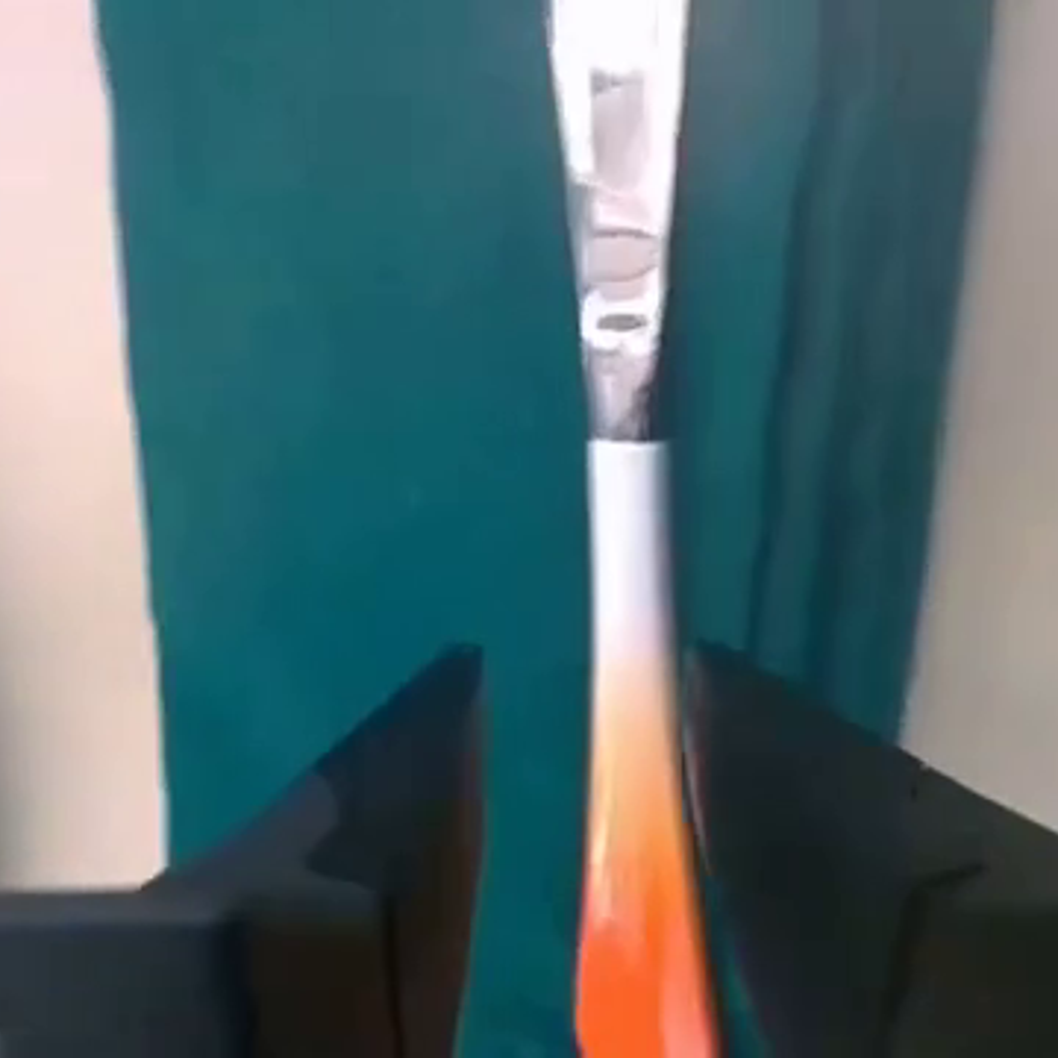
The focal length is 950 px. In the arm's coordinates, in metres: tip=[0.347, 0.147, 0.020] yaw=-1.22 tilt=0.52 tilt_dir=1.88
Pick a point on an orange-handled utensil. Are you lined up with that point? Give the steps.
Orange-handled utensil: at (627, 739)
Where the gripper would land: (662, 628)
Gap right in the image ≈ -0.002 m
Gap up in the image ≈ -0.015 m
Image right, in the arm's axes = (cos(yaw), sin(yaw)) = (cos(-1.22), sin(-1.22)) = (0.344, -0.939)
Image up, in the arm's axes = (-sin(yaw), cos(yaw)) = (0.939, 0.344)
Move = gap right × image right + gap up × image up = -0.002 × (0.344, -0.939) + (-0.015) × (0.939, 0.344) = (-0.015, -0.003) m
Target = tip + move = (0.347, 0.147) + (-0.015, -0.003) = (0.332, 0.144) m
Distance to move = √((-0.015)² + (-0.003)²) = 0.015 m
Lined up (within 0.02 m)? 0.015 < 0.02, so yes
